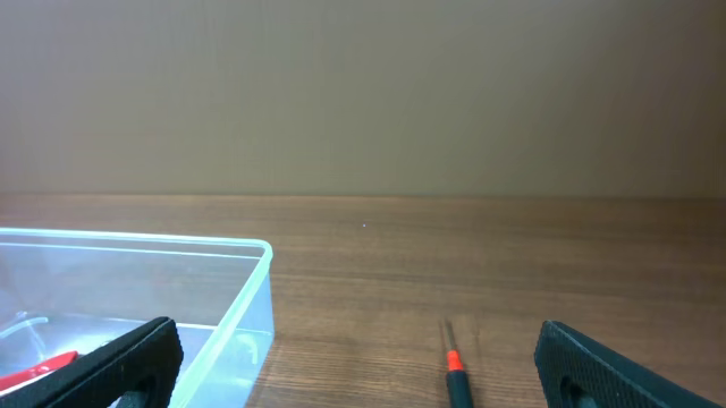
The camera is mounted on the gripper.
Operator: Depth reading at the point at (322, 166)?
Robot: 638mm
Operator: Along the viewing direction, how far away is the point at (490, 319)?
Robot: 364mm
Operator: i need the depth for the point at (412, 130)
Robot: 596mm
Operator: Along the viewing direction, how far away is the point at (359, 105)?
Robot: 588mm
Operator: The point at (614, 209) or the point at (680, 325), which one's closer?
Robot: The point at (680, 325)
